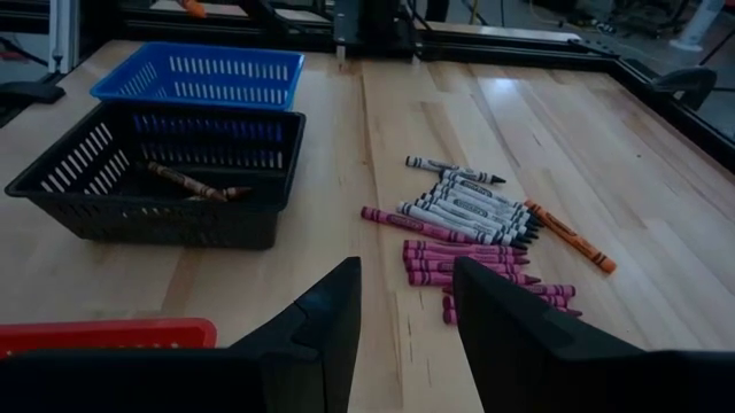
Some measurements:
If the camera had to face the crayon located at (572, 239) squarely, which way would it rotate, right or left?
right
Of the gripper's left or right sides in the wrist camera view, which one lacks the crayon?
left
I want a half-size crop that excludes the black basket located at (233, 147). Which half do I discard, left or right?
left
